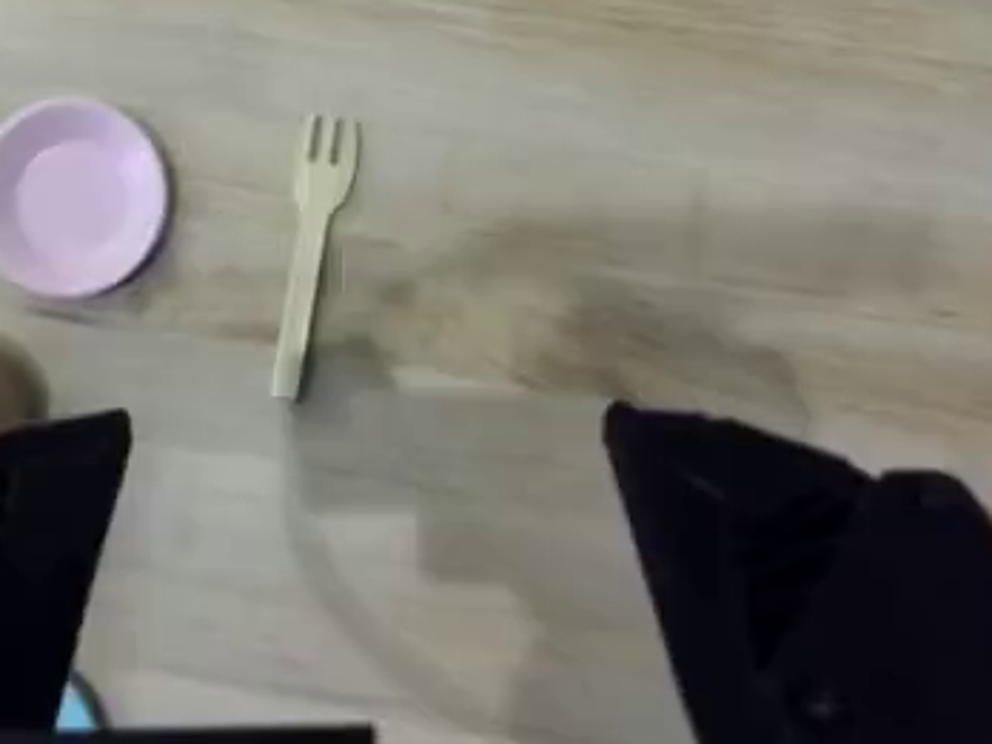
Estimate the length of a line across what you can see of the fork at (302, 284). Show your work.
Actual span ≈ 11.3 cm
Endpoints: (280, 398), (336, 118)
Apparent span = √((336 − 280)² + (398 − 118)²) = 286 px
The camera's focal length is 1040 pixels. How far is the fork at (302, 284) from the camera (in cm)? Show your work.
Distance from the camera = focal length × actual span ÷ apparent span = 1040 × 11.3 ÷ 286 = 41.1 cm
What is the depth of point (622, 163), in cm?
40.4
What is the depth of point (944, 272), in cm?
39.3
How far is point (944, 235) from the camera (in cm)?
39.3
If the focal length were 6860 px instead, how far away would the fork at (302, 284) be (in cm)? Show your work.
Distance from the camera = focal length × actual span ÷ apparent span = 6860 × 11.3 ÷ 286 = 271.0 cm
